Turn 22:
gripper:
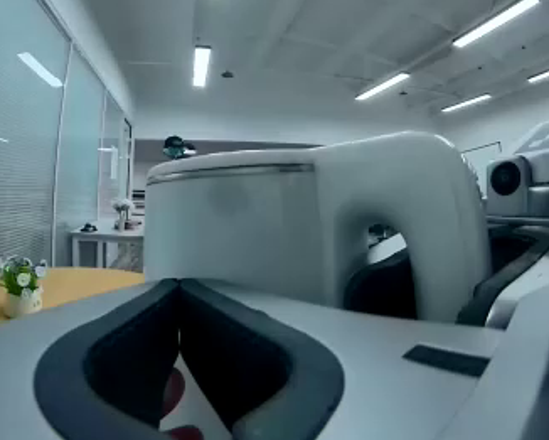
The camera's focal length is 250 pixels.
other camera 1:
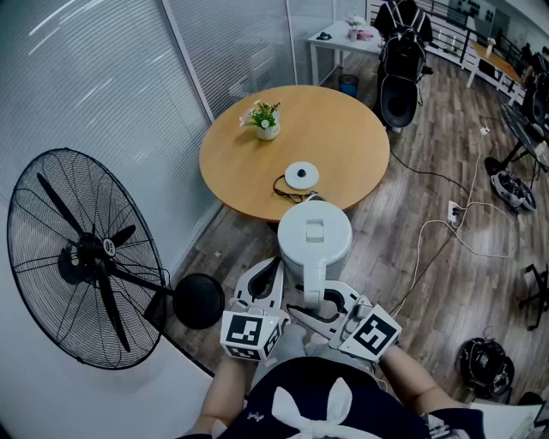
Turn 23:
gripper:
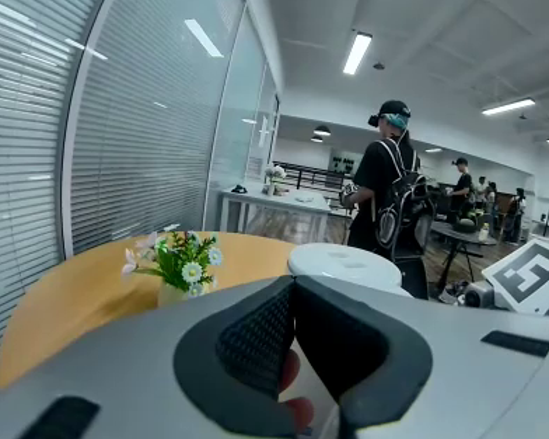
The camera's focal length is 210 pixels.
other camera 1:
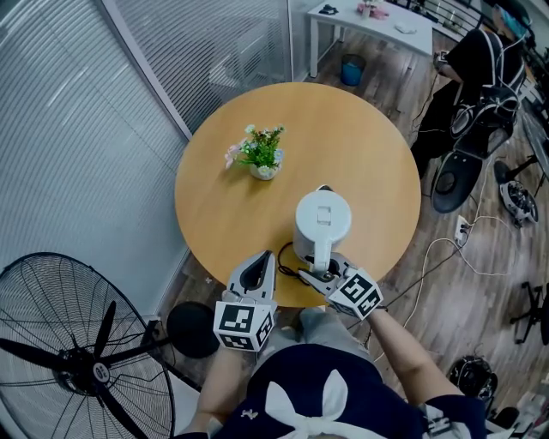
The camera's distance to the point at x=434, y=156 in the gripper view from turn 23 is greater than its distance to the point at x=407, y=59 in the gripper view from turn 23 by 3.7 feet.
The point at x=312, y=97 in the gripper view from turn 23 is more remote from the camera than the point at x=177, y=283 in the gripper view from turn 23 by 11.0 feet.
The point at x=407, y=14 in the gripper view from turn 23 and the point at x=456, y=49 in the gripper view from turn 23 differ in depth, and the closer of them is the point at x=407, y=14 in the gripper view from turn 23.
